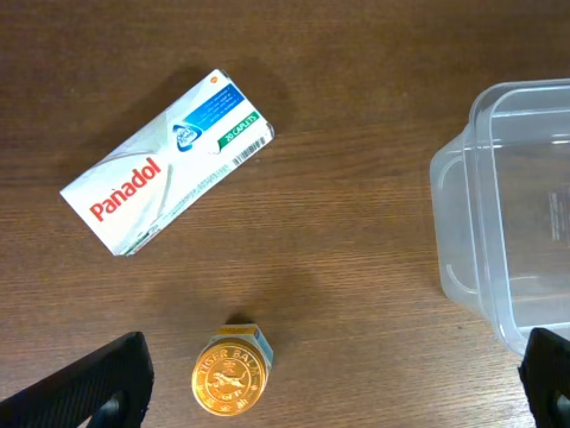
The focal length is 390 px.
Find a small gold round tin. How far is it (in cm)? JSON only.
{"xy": [232, 379], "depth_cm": 20.3}
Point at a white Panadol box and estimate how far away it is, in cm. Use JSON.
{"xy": [169, 178], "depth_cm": 22.9}
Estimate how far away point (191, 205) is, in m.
0.259
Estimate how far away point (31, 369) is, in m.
0.240
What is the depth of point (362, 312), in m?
0.267
